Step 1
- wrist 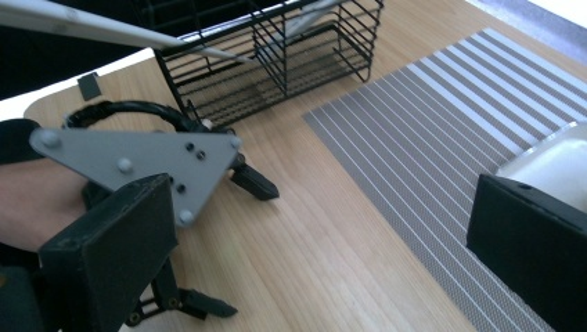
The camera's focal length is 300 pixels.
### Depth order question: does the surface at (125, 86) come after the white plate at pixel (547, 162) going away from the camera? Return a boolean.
True

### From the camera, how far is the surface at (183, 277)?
24.0 cm from the camera.

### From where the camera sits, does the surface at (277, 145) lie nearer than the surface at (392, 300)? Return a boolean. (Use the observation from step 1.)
False

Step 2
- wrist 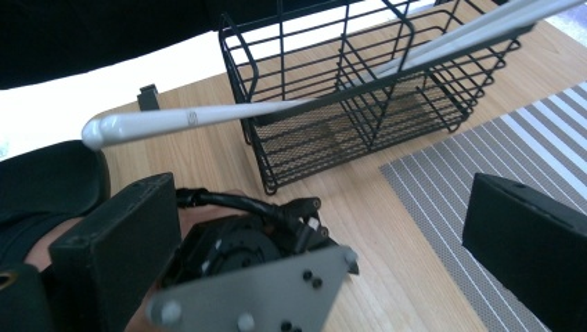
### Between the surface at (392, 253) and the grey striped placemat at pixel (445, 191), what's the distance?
About 8.1 cm.

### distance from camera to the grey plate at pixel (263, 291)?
Maybe 11.9 cm.

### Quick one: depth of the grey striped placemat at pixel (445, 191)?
Approximately 27.8 cm.

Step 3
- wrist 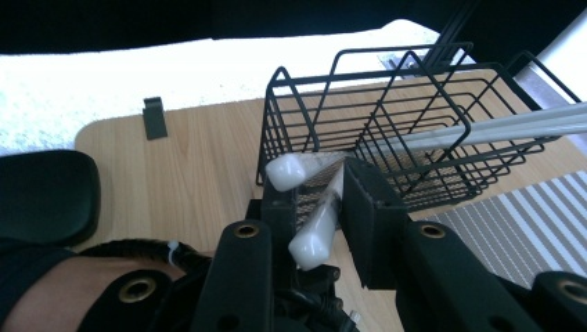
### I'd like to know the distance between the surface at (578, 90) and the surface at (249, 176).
About 174.3 cm.

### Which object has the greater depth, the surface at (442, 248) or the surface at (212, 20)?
The surface at (212, 20), I'd say.

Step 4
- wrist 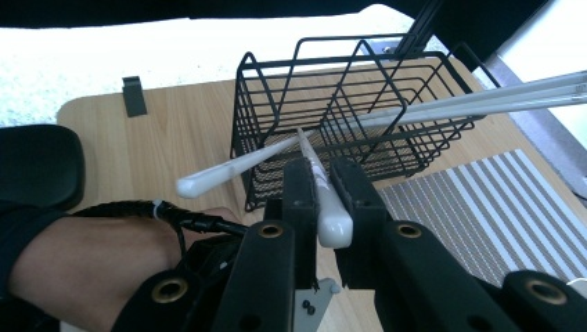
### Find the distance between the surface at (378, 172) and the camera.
The depth is 35.4 cm.

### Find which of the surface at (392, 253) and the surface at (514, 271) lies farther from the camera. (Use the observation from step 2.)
The surface at (392, 253), by depth.

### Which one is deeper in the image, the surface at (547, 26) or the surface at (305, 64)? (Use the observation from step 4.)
I'd go with the surface at (547, 26).

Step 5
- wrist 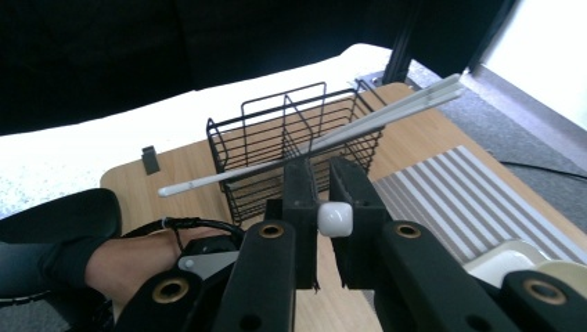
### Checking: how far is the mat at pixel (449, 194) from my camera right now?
45.7 cm.

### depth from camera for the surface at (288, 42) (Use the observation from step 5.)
Its depth is about 132.8 cm.

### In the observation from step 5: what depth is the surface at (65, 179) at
123.7 cm, roughly.

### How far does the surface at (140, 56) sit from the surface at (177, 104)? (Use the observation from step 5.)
Roughly 41.5 cm in a straight line.

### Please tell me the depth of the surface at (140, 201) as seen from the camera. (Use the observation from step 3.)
27.4 cm.

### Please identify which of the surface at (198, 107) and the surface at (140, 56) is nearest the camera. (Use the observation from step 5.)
The surface at (140, 56), by the look of it.

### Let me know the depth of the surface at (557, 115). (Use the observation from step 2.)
31.9 cm, roughly.

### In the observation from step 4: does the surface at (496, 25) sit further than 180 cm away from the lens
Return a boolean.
False

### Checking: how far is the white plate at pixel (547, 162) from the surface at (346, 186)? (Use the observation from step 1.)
That's roughly 19.2 cm.

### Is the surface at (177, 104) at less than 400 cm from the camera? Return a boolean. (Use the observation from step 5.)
True

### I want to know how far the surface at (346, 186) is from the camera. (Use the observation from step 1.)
Close to 28.0 cm.

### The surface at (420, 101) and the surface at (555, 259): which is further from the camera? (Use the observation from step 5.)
The more distant is the surface at (555, 259).

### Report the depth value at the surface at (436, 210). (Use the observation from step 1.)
Approximately 26.2 cm.

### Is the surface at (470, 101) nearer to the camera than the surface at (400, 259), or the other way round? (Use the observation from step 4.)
The surface at (400, 259) is the nearer one.

